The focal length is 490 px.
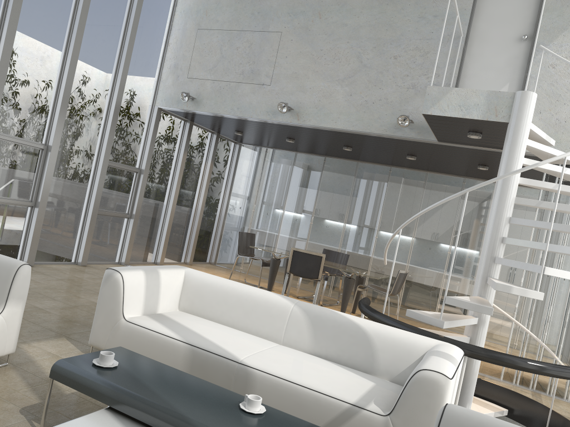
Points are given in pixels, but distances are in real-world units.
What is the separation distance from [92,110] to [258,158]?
13.1ft

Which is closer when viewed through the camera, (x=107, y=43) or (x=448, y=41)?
(x=448, y=41)

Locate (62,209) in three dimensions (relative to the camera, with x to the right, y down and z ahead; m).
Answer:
(-3.15, -0.06, 6.98)

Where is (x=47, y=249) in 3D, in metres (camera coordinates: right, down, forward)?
(-3.32, 0.51, 6.89)

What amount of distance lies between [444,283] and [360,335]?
18.1 ft

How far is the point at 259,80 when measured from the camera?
24.4 feet

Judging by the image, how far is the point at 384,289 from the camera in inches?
314

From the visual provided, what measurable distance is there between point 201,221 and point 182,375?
7327mm

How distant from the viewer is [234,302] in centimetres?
408

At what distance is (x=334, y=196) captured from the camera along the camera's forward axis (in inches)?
381

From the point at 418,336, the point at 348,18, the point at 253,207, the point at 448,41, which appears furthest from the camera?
the point at 253,207

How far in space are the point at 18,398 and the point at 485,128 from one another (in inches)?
186

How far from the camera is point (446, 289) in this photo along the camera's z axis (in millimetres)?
4004

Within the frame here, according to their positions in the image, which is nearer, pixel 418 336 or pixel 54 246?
pixel 418 336

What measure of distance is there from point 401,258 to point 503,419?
3315 millimetres

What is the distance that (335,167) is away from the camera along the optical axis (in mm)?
9719

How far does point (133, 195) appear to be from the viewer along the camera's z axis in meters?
8.17

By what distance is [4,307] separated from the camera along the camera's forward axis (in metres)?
3.15

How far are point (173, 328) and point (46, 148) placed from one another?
4114mm

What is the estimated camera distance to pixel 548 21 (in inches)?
231

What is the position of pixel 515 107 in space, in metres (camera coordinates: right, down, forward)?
(2.21, -1.02, 4.73)

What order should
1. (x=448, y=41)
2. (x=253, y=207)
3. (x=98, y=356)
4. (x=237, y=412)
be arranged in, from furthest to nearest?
1. (x=253, y=207)
2. (x=448, y=41)
3. (x=98, y=356)
4. (x=237, y=412)

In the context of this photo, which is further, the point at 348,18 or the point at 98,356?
the point at 348,18
